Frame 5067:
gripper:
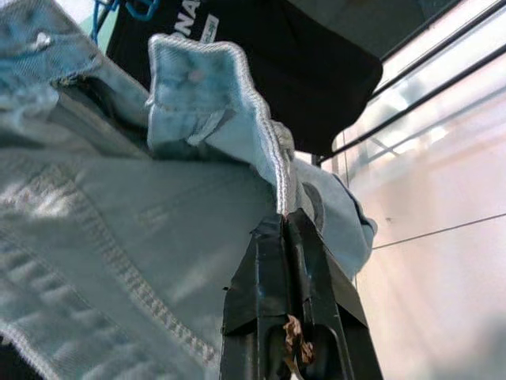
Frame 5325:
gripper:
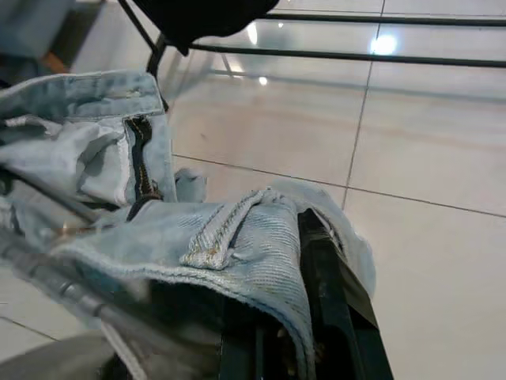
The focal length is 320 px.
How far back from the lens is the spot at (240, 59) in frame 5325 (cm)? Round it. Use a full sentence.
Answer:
The spot at (240, 59) in frame 5325 is at a depth of 94 cm.
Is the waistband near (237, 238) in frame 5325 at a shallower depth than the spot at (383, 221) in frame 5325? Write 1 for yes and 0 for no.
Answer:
1
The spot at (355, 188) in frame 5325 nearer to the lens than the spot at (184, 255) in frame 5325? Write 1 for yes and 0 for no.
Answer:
0
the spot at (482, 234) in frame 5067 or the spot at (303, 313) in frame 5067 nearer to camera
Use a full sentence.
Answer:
Between the spot at (482, 234) in frame 5067 and the spot at (303, 313) in frame 5067, the lens is nearest to the spot at (303, 313) in frame 5067.
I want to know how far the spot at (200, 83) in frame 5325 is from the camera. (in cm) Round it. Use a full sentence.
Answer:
Seen from the camera, the spot at (200, 83) in frame 5325 lies at a depth of 93 cm.
